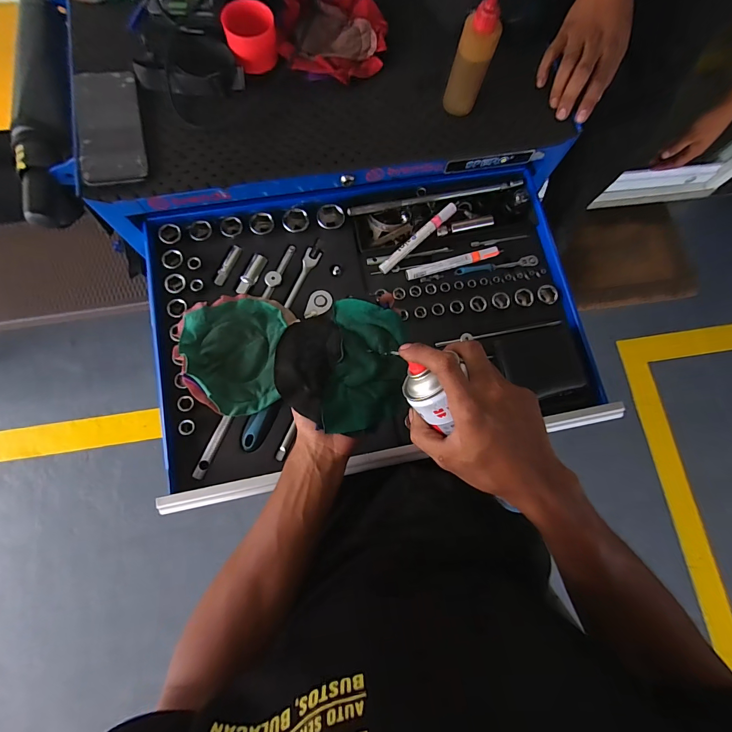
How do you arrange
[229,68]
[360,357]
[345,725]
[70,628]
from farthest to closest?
[70,628], [229,68], [360,357], [345,725]

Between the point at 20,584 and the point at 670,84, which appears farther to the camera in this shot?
the point at 20,584

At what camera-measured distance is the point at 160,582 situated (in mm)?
1225

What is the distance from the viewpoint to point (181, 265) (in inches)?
20.91

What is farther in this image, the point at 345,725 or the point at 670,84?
the point at 670,84

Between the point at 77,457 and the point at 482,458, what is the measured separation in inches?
58.85

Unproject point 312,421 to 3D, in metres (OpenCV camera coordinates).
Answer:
(-0.055, 0.057, 0.386)

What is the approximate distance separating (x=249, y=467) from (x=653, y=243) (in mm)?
1809

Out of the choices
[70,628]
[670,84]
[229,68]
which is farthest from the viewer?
[70,628]

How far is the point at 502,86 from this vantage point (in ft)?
1.763

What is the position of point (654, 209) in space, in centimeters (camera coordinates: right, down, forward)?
(115.6, -62.7, 149.3)

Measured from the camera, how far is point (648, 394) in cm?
150.5

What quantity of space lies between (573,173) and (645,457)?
110.5cm

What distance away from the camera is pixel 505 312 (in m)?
0.551

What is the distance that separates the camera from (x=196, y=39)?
0.499m

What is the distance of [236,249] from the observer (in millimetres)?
551

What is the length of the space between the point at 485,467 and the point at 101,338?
1557mm

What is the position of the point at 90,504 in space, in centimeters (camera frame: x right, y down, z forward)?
(-93.2, 46.7, 125.8)

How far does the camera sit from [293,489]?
38.0 centimetres

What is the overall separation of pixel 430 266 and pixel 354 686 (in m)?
0.484

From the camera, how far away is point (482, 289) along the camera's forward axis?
21.72 inches

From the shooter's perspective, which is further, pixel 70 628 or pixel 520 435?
pixel 70 628

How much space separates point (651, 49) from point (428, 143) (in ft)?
2.115
